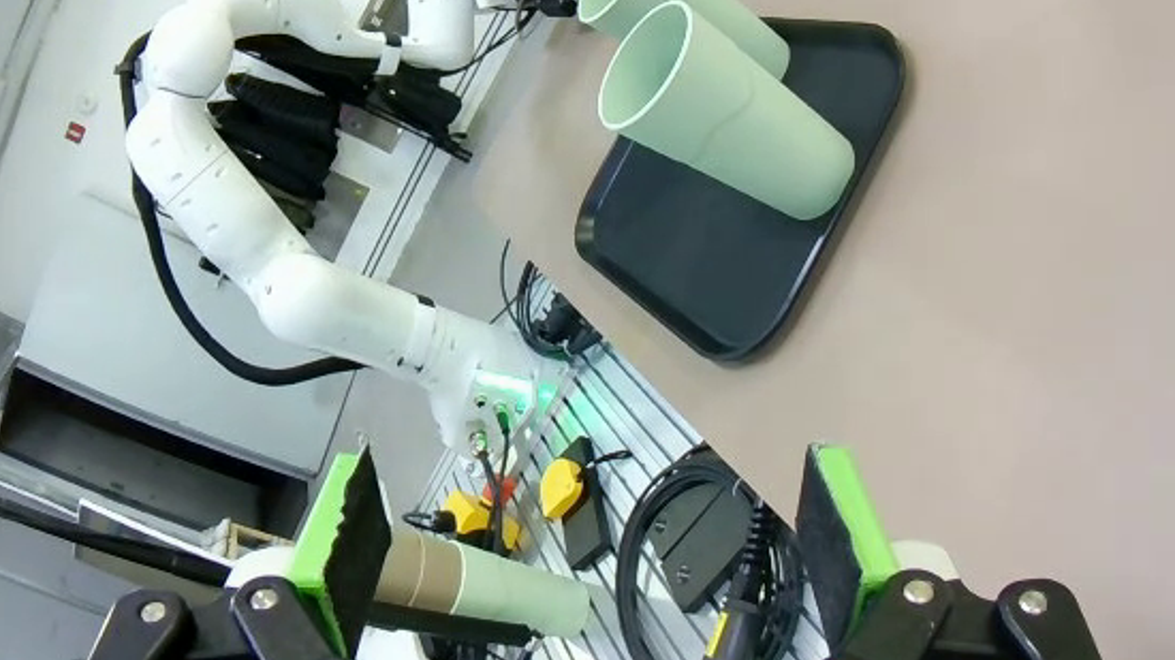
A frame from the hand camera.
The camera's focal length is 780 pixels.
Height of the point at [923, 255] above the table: 0.0 cm
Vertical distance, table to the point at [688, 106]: 14.4 cm
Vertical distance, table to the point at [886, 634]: 25.4 cm
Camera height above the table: 34.8 cm
